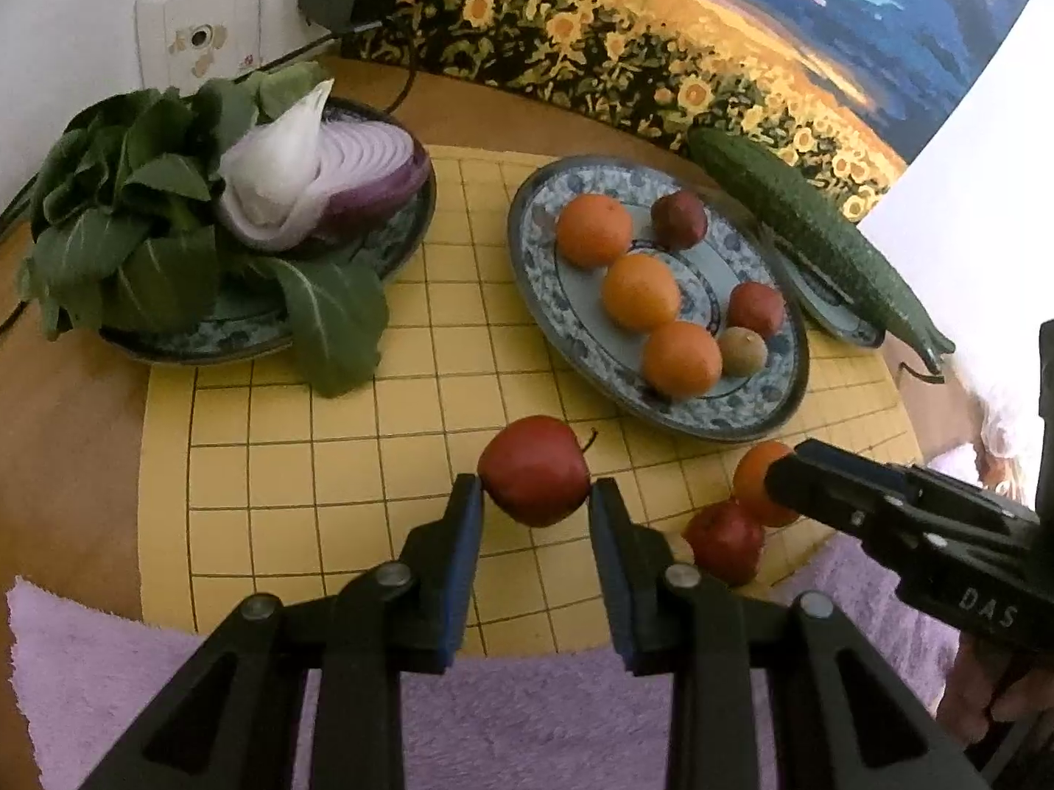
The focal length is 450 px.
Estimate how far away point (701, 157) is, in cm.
25.8
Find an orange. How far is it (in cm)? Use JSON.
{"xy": [593, 230], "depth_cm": 18.5}
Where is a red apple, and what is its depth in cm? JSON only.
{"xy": [724, 537], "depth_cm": 14.1}
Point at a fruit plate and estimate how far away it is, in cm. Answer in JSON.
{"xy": [740, 410], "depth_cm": 19.1}
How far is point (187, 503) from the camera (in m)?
0.114
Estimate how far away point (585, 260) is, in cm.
19.4
